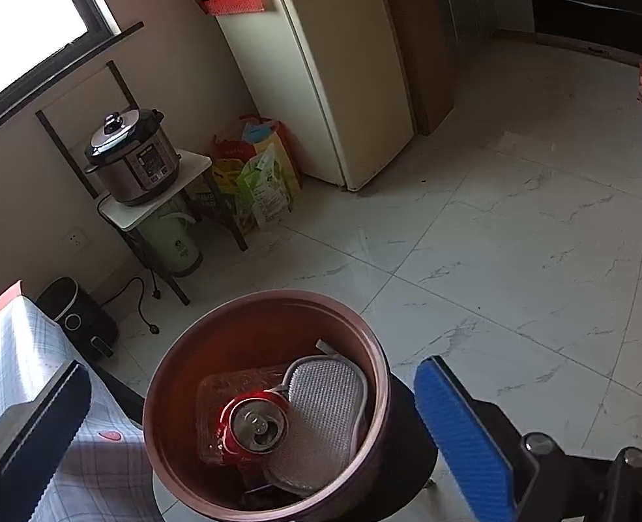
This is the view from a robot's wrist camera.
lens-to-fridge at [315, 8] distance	112 centimeters
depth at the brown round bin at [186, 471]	36 centimeters
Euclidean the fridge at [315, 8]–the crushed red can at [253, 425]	123 centimeters
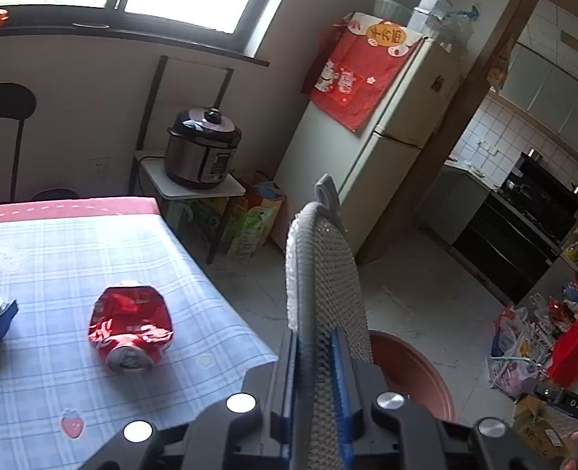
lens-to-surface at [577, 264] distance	215 centimeters
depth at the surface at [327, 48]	148 centimeters
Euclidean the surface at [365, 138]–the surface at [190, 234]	98 centimeters
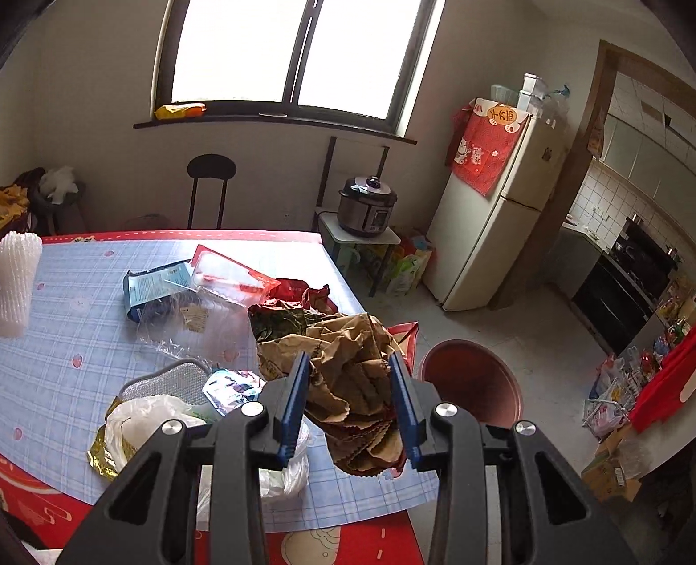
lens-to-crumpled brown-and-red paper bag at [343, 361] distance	12 centimeters
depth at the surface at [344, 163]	147 centimeters
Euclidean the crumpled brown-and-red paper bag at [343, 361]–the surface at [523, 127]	153 centimeters
